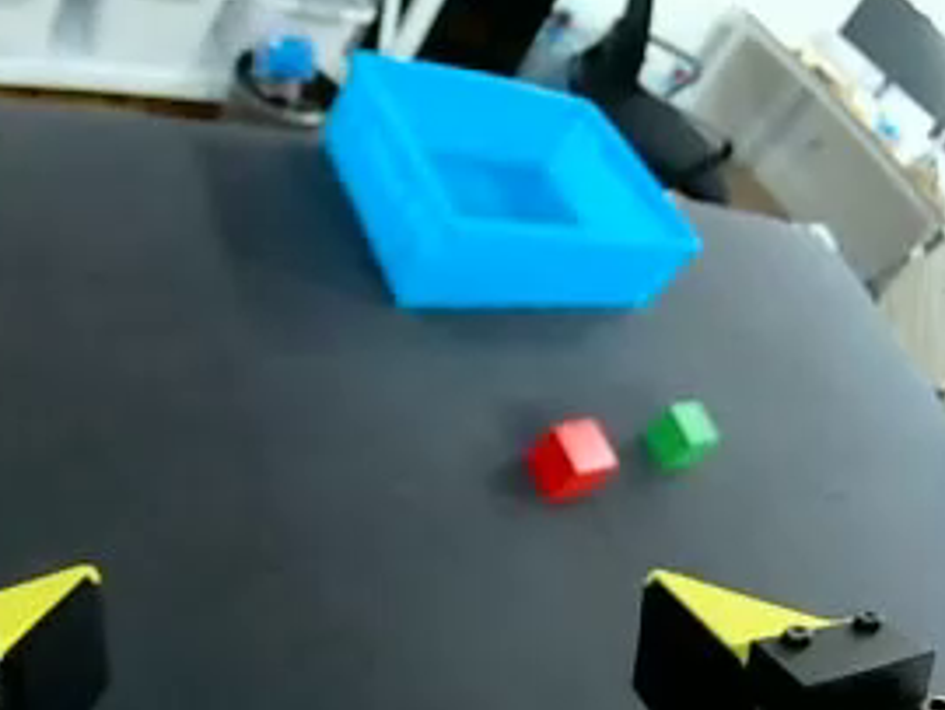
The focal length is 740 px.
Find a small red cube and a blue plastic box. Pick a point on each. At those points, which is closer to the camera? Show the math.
Small red cube: at (568, 459), depth ≈ 36.0 cm
Blue plastic box: at (498, 197), depth ≈ 55.2 cm
Compare the depths: 36.0 < 55.2
Answer: small red cube
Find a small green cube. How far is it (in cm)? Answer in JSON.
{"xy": [677, 435], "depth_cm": 41.7}
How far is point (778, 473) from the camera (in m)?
0.474
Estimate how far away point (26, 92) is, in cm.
144.0
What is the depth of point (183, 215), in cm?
40.4
